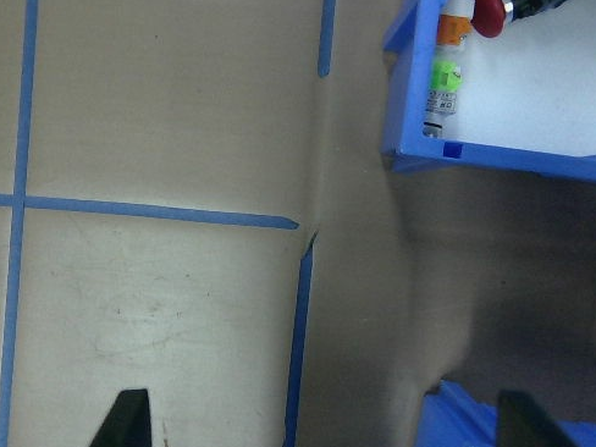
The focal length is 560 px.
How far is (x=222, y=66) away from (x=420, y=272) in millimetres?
235

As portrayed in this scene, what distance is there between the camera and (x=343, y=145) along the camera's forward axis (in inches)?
18.33

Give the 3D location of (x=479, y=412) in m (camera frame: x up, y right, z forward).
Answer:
(-0.138, 0.133, 0.423)

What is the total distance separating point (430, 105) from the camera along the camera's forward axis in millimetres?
418

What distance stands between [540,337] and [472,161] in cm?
20.8

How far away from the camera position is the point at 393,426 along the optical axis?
47.5 cm

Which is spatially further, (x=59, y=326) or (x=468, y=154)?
(x=59, y=326)

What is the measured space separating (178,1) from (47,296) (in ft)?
0.879

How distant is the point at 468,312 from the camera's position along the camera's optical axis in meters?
0.473

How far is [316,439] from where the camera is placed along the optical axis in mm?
473

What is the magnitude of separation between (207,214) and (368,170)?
0.137 metres

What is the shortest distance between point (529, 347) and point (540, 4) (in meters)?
0.269

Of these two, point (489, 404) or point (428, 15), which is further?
point (489, 404)

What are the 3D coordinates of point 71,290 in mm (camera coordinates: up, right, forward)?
(-56, -190, 464)

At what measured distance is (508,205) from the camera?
471mm

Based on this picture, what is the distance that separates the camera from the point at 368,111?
0.465m

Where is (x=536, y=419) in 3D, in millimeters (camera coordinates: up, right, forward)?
(-42, 51, 125)

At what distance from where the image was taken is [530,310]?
47.5 cm

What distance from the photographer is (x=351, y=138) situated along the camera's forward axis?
466 millimetres

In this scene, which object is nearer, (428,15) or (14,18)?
(428,15)

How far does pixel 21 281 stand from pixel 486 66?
42.0cm
